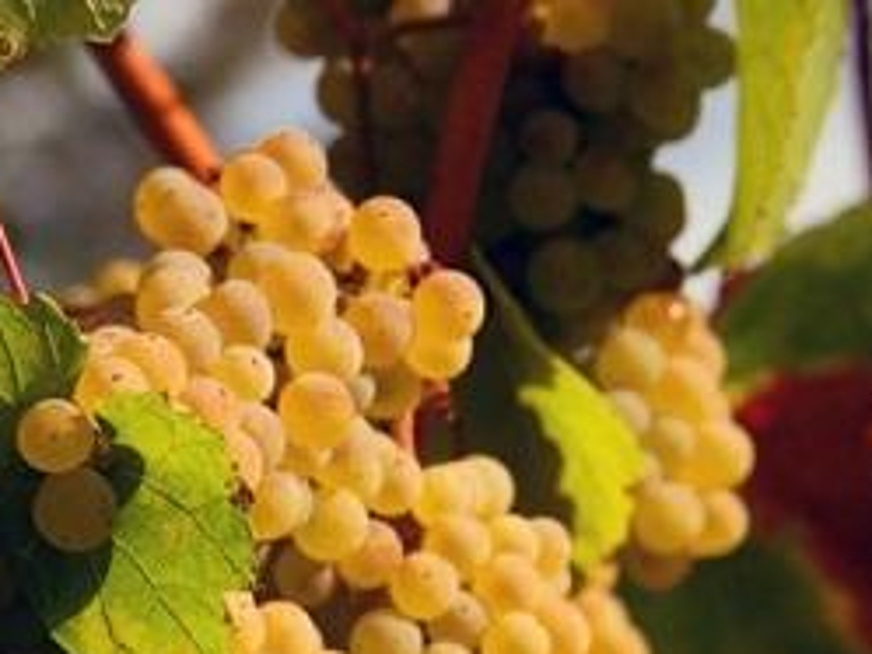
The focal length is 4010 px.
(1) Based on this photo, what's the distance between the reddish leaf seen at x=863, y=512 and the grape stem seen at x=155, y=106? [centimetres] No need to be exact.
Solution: About 25 cm, straight-line.
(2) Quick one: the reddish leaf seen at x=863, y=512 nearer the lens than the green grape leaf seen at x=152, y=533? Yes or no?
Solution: no
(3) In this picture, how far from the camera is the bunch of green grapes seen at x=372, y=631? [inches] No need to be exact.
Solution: 25 in.
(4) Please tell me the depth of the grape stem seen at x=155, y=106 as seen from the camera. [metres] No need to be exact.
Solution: 0.73 m from the camera.
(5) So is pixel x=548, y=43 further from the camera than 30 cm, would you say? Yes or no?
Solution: yes
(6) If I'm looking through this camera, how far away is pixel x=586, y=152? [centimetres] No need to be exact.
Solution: Its depth is about 73 cm.
